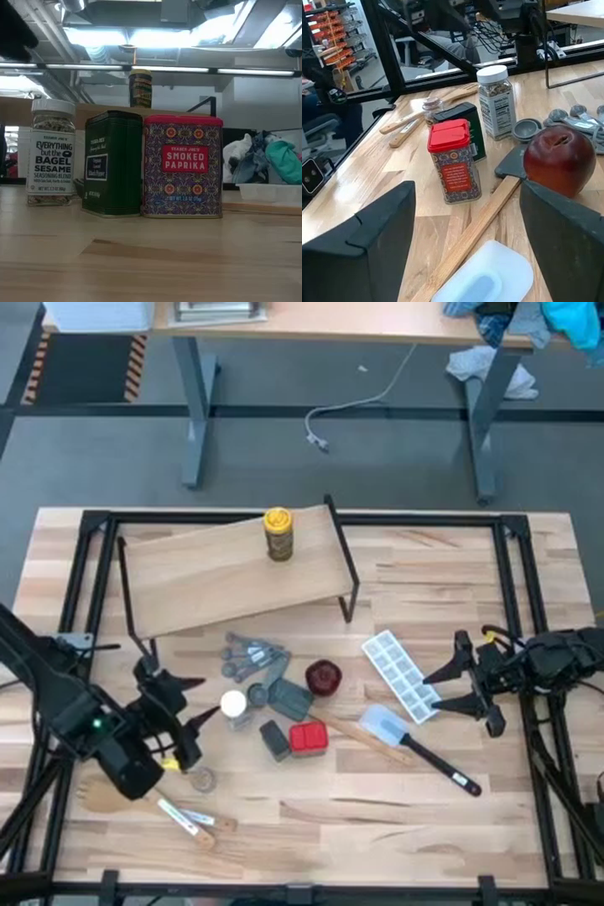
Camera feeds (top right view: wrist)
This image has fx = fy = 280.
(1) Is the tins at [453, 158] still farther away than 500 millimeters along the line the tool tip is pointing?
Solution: nope
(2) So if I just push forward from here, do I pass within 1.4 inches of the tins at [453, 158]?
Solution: nope
